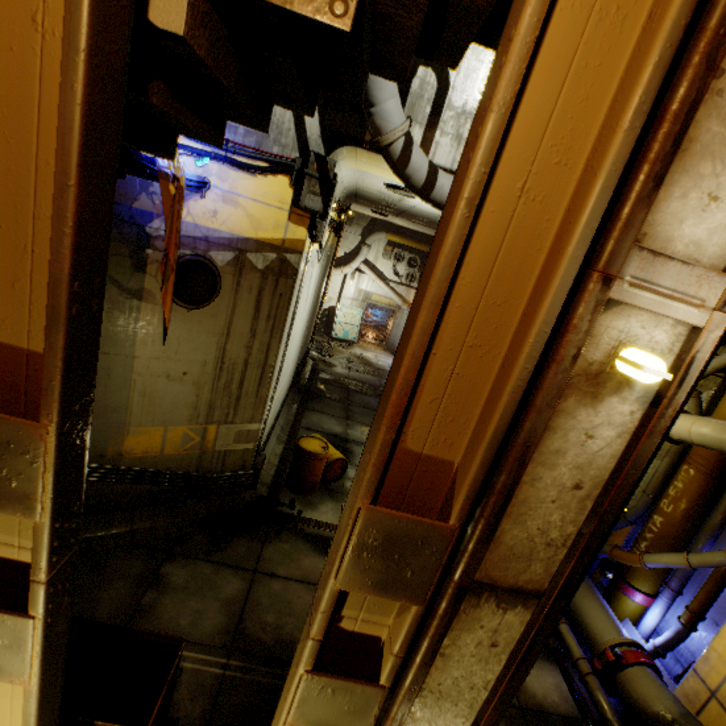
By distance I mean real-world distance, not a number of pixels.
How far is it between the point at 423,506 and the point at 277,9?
2509 millimetres

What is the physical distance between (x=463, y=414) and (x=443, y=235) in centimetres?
78

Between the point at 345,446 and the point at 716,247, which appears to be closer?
the point at 716,247

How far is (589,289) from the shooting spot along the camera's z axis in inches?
62.5

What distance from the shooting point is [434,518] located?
203cm

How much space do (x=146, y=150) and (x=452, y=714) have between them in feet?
14.8

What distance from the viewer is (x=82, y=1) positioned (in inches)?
51.6

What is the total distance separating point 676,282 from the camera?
5.22 feet

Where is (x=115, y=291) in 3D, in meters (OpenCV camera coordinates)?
(-3.42, -0.96, 5.89)

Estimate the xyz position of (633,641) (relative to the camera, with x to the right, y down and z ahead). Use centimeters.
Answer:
(468, 483, 705)

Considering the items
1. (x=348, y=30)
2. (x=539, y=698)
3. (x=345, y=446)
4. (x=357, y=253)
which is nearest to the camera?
(x=348, y=30)

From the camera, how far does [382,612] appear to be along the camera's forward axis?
2195mm

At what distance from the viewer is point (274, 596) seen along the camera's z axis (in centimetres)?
690

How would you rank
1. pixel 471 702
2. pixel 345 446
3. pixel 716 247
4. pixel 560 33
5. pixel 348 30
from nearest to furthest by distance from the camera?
pixel 560 33 → pixel 716 247 → pixel 348 30 → pixel 471 702 → pixel 345 446

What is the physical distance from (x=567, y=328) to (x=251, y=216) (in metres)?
5.89

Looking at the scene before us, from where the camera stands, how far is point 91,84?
4.62ft

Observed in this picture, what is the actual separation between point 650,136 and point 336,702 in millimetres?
2872

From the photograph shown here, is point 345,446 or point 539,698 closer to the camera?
point 539,698

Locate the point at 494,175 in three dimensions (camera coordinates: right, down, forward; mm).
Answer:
(493, -695, 1612)

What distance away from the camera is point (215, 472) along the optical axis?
7.95 metres

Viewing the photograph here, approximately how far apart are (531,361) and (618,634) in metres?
8.41

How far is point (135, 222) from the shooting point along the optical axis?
18.8ft

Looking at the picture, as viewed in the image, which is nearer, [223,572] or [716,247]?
[716,247]
